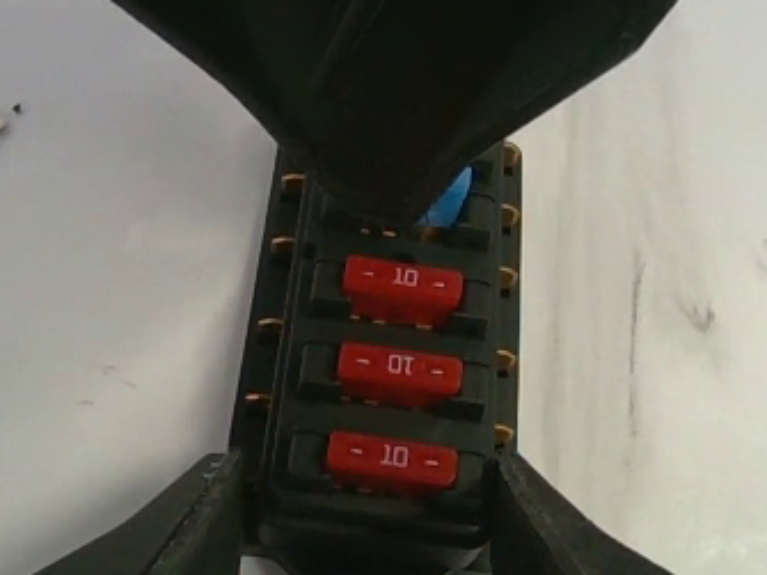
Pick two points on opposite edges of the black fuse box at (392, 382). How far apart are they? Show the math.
True size ~ 4.8 cm
Edge pixels: (240, 379), (515, 385)
Size in the image = sqrt((515 - 240)**2 + (385 - 379)**2) = 275 px
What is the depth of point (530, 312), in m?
0.186
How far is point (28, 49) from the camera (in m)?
0.201
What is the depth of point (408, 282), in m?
0.146
